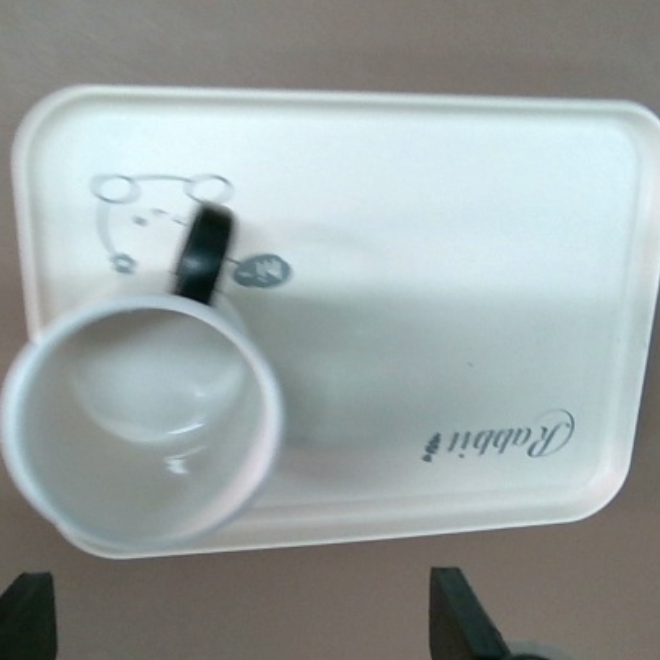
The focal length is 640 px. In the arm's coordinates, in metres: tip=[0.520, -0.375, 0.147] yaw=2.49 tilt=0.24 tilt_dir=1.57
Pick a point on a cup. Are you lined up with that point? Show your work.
Cup: at (143, 409)
Where the gripper would land: (217, 387)
Error right in the picture ~ -0.036 m
Error up in the picture ~ -0.009 m
Picture right, in the arm's axes = (cos(yaw), sin(yaw)) = (cos(2.49), sin(2.49)) = (-0.795, 0.606)
Picture up, in the arm's axes = (-sin(yaw), cos(yaw)) = (-0.606, -0.795)
Move = error right * picture right + error up * picture up = -0.036 * (-0.795, 0.606) + (-0.009) * (-0.606, -0.795) = (0.034, -0.015) m
Target = tip + move = (0.520, -0.375) + (0.034, -0.015) = (0.554, -0.390) m
Length of the move = sqrt(0.034**2 + (-0.015)**2) = 0.037 m
Lined up (within 0.02 m)? 0.037 >= 0.02, so no
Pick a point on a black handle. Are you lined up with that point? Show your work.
Black handle: at (202, 258)
Where the gripper would land: (217, 387)
Error right in the picture ~ -0.006 m
Error up in the picture ~ 0.072 m
Picture right, in the arm's axes = (cos(yaw), sin(yaw)) = (cos(2.49), sin(2.49)) = (-0.795, 0.606)
Picture up, in the arm's axes = (-sin(yaw), cos(yaw)) = (-0.606, -0.795)
Move = error right * picture right + error up * picture up = -0.006 * (-0.795, 0.606) + 0.072 * (-0.606, -0.795) = (-0.039, -0.061) m
Target = tip + move = (0.520, -0.375) + (-0.039, -0.061) = (0.481, -0.436) m
Length of the move = sqrt((-0.039)**2 + (-0.061)**2) = 0.072 m
Lined up (within 0.02 m)? 0.072 >= 0.02, so no
